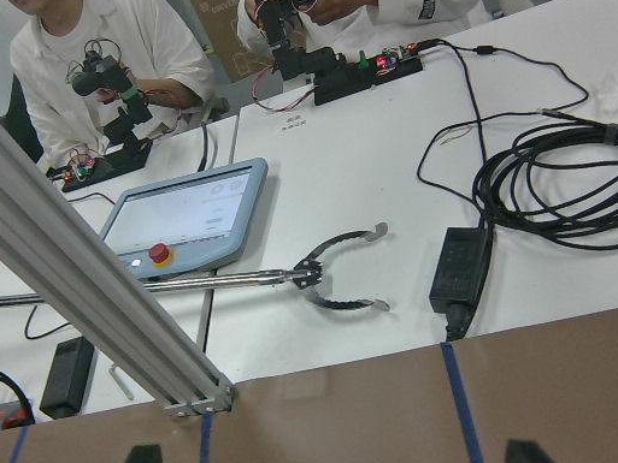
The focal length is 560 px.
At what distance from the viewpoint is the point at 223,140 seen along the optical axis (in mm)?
1057

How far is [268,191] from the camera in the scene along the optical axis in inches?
35.16

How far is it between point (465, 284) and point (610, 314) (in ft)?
0.504

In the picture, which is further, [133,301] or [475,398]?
[475,398]

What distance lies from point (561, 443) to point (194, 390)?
311 millimetres

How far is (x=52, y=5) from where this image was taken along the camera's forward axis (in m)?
1.249

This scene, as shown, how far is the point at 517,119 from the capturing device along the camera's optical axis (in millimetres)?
799

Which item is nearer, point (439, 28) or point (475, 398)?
point (475, 398)

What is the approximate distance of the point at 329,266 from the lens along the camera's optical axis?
730 millimetres

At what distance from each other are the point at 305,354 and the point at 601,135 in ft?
1.476

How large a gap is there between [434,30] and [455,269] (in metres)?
0.811

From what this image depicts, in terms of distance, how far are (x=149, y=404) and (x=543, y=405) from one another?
376 mm

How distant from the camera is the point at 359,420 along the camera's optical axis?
0.485 meters

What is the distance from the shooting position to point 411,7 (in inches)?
47.46

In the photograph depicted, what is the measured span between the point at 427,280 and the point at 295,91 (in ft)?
1.844

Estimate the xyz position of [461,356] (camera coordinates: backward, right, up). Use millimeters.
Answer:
(-492, 134, -110)

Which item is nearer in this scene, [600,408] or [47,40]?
[600,408]

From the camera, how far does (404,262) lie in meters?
0.690

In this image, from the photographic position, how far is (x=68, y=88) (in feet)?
4.407

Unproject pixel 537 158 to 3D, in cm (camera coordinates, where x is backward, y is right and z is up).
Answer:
(-72.8, 29.1, 9.3)

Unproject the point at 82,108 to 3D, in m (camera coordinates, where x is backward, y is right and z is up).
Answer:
(-1.377, -0.559, 0.303)

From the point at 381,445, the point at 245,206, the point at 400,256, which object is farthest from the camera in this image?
the point at 245,206

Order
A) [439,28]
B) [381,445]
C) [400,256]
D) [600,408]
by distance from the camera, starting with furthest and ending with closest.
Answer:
1. [439,28]
2. [400,256]
3. [381,445]
4. [600,408]
